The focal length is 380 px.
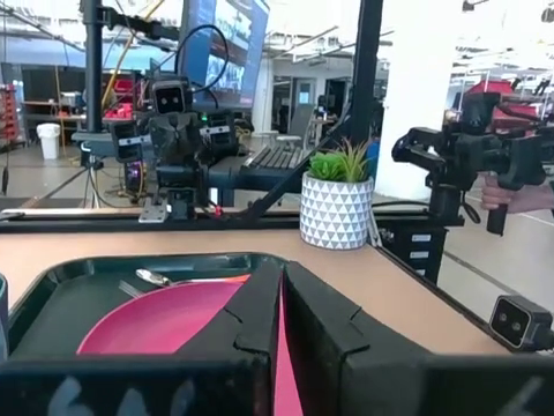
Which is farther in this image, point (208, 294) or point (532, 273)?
point (532, 273)

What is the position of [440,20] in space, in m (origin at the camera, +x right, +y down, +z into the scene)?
(1.455, -1.683, 3.472)

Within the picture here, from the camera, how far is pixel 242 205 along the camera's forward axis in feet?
3.40

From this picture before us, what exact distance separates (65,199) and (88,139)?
258.1 cm

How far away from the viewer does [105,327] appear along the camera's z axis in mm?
345

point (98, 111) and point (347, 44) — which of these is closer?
point (98, 111)

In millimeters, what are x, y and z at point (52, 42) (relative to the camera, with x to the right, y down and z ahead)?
(-2706, -1997, 4277)

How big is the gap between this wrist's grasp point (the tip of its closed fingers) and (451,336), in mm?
414

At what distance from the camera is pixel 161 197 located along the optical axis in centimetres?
78.2

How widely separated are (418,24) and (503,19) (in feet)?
5.58

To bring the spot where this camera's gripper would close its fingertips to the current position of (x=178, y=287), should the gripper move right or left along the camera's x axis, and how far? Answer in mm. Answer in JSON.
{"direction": "left", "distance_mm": 116}

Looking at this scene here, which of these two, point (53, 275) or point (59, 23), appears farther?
point (59, 23)

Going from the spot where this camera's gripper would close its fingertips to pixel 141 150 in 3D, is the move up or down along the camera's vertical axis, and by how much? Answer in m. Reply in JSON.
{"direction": "up", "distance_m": 0.109}

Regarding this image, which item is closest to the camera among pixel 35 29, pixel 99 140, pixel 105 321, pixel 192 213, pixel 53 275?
pixel 105 321

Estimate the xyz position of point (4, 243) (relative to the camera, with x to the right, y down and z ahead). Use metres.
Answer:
(-0.476, 0.061, 0.609)

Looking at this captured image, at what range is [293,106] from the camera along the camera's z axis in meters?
4.70

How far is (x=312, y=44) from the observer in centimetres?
455.6

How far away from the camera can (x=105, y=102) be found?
115.6 centimetres

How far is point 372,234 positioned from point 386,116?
10.886 feet

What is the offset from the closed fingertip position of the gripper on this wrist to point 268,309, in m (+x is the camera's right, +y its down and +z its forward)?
(-0.003, -0.001, -0.037)

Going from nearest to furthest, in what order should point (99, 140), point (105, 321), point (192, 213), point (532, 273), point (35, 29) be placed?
point (105, 321)
point (192, 213)
point (99, 140)
point (532, 273)
point (35, 29)

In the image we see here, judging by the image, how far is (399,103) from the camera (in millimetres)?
3713

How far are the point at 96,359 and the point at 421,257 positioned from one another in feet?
2.98

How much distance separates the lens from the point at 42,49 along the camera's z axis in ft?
13.98

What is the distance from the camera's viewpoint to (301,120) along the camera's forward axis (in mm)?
4703

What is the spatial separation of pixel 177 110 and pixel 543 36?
17.351ft

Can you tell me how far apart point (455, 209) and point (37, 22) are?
200.64 inches
